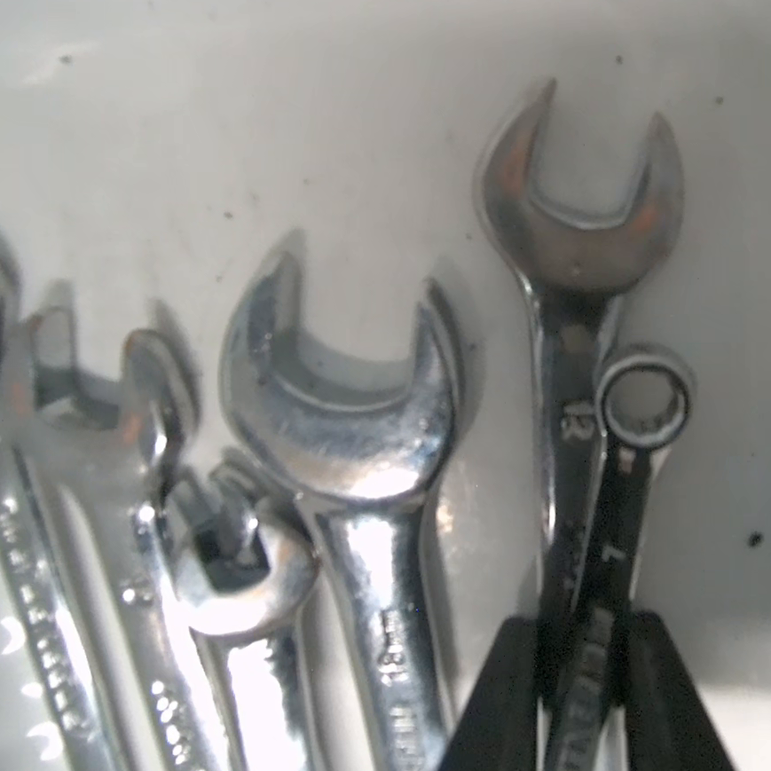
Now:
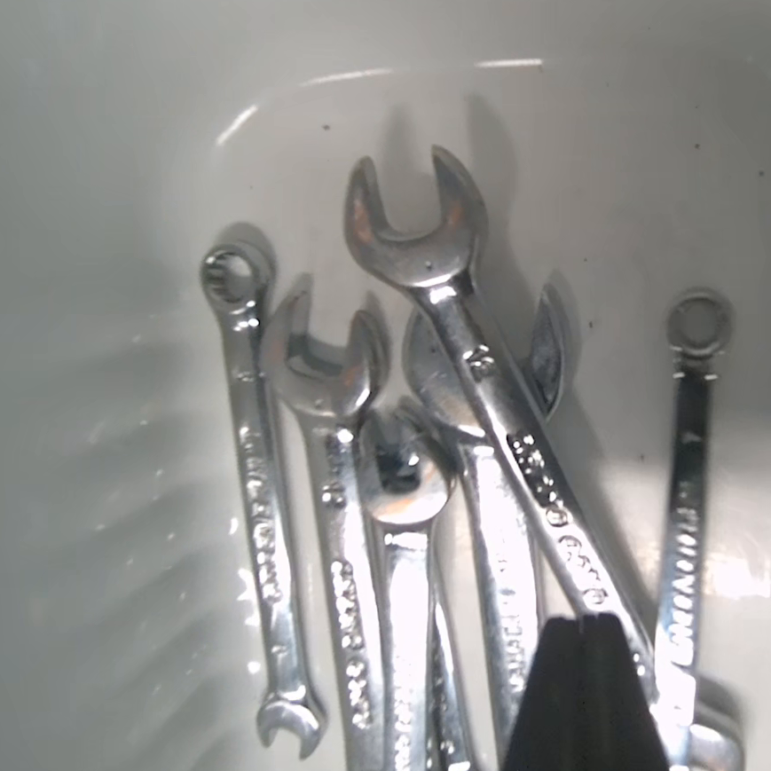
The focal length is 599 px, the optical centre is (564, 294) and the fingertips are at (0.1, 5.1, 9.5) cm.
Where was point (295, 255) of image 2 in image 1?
[45, 253]
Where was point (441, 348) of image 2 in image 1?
[276, 377]
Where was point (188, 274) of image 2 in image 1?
out of view
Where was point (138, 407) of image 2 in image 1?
out of view
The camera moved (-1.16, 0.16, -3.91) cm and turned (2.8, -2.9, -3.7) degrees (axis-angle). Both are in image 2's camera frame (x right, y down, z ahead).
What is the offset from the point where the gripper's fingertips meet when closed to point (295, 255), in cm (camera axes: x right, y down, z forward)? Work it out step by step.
Match in image 1: (45, 253)
Lens distortion: small
Corrected for the turn = (45, 253) rotated by (-2.8, 2.9, 3.7) degrees = (100, 252)
Shift in x = 100 - 295 = -195 px
Pixels from centre = 100 - 564 = -464 px
Depth = (focal length × move right - pixels from centre × move ahead) / shift = (599 × (-1.16) - (-464) × (-3.91)) / (-195) = (-694.84 - 1814.24) / (-195) = -2509.08 / (-195) = 12.9 cm
Right of the camera = (x - centre x) × depth / focal length = (295 - 564) × 12.9 / 599 = -5.8 cm
Down from the camera = (y - centre y) × depth / focal length = (255 - 294) × 12.9 / 599 = -0.8 cm
From the fingertips = (right, down, depth) - fingertips = (-5.8, -0.8, 12.9) - (0.1, 5.1, 9.5) = (-5.9, -5.9, 3.4) cm
Would the fingertips close on that exact spot? no
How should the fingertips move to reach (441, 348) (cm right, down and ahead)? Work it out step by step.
Match in image 1: (276, 377)
Lens distortion: small
Corrected for the turn = (276, 377) rotated by (-2.8, 2.9, 3.7) degrees = (305, 387)
Shift in x = 305 - 441 = -136 px
Pixels from centre = 305 - 564 = -259 px
Depth = (focal length × move right - pixels from centre × move ahead) / shift = (599 × (-1.16) - (-259) × (-3.91)) / (-136) = (-694.84 - 1012.69) / (-136) = -1707.53 / (-136) = 12.6 cm
Right of the camera = (x - centre x) × depth / focal length = (441 - 564) × 12.6 / 599 = -2.6 cm
Down from the camera = (y - centre y) × depth / focal length = (348 - 294) × 12.6 / 599 = 1.1 cm
From the fingertips = (right, down, depth) - fingertips = (-2.6, 1.1, 12.6) - (0.1, 5.1, 9.5) = (-2.7, -4.0, 3.1) cm
Would the fingertips close on that exact spot? no
